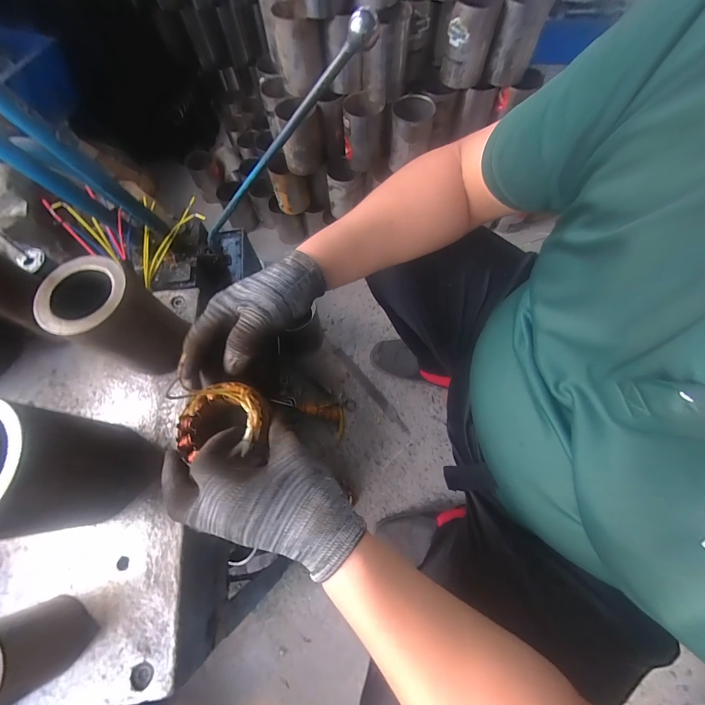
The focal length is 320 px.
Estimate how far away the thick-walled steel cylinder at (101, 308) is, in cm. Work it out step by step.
Endpoints: (43, 279), (184, 339)
True size ≈ 18.2 cm
Size in pixels = √((184 - 43)² + (339 - 279)²) = 153 px
Distance = focal length · true size / size in pixels = 320 · 18.2 / 153 = 38.1 cm
